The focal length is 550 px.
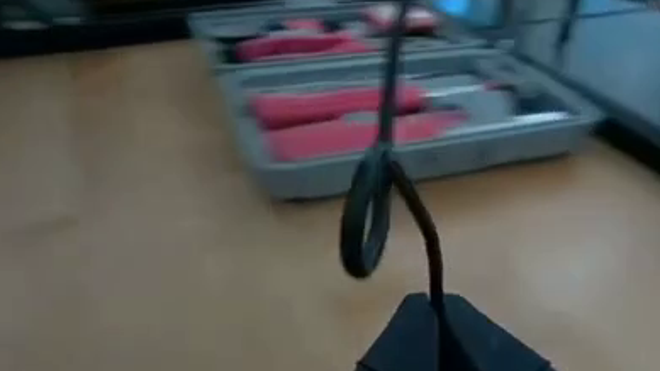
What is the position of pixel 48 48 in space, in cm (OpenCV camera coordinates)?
(-21.3, -10.4, 44.8)

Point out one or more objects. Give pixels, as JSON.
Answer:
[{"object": "thin black cord", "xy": [433, 249]}]

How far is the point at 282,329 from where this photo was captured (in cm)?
21.2

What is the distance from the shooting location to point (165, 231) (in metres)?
0.264

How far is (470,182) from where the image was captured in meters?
0.299

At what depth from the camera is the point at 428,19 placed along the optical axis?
1.499ft

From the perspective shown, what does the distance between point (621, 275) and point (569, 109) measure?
0.406 ft

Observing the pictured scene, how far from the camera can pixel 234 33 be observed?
431mm

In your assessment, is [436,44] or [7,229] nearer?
[7,229]

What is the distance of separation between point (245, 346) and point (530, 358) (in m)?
0.150

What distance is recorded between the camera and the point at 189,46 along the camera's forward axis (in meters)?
0.463

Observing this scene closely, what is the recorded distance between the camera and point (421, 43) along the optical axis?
1.399ft

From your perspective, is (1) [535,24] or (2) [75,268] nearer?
(2) [75,268]

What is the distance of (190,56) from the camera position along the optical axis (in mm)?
446

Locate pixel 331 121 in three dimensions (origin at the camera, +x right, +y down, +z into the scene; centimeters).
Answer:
(0.2, -3.6, 32.0)

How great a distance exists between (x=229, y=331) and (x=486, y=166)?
0.572 ft

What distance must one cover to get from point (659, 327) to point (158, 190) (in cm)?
24.2

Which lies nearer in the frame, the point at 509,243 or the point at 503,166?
the point at 509,243
